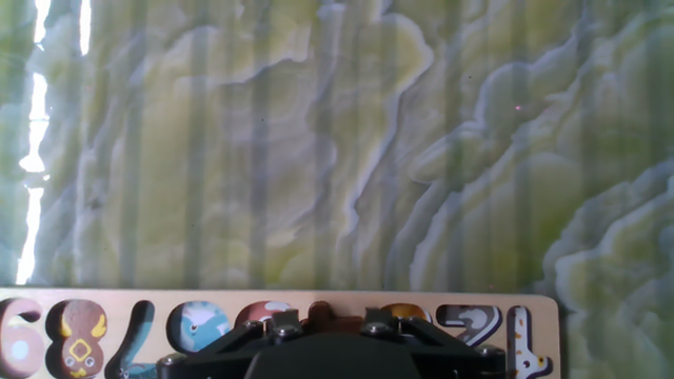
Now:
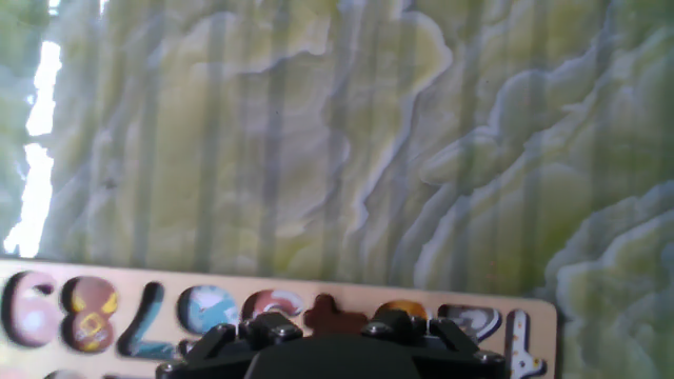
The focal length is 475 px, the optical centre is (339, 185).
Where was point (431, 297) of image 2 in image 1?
[428, 298]
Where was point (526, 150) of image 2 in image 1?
[513, 142]
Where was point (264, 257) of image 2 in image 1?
[255, 268]
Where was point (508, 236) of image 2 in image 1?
[502, 230]
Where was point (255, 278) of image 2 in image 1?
[247, 290]
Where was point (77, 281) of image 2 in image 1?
[64, 305]
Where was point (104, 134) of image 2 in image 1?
[89, 153]
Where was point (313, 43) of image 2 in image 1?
[295, 51]
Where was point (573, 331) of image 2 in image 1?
[576, 323]
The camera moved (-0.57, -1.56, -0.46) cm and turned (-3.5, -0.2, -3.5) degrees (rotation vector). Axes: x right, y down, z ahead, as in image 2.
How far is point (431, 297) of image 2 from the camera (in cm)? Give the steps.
Same point in image 1: (428, 298)
Lens distortion: small
With the camera's turn undone = (428, 298) rotated by (3.5, 0.2, 3.5) degrees = (422, 273)
Shift in y = 273 − 297 = -24 px
Pixels from centre = 273 − 185 = 88 px
Depth = (focal length × move down − pixels from centre × move ahead) / shift = (475 × (-1.56) − 88 × (-0.46)) / (-24) = (-741 − (-40.48)) / (-24) = -700.52 / (-24) = 29.2 cm
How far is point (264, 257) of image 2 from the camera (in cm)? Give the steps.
Same point in image 1: (255, 268)
Lens distortion: small
With the camera's turn undone = (255, 268) rotated by (3.5, 0.2, 3.5) degrees = (253, 233)
Shift in y = 233 − 257 = -24 px
Pixels from centre = 233 − 185 = 48 px
Depth = (focal length × move down − pixels from centre × move ahead) / shift = (475 × (-1.56) − 48 × (-0.46)) / (-24) = (-741 − (-22.08)) / (-24) = -718.92 / (-24) = 30.0 cm
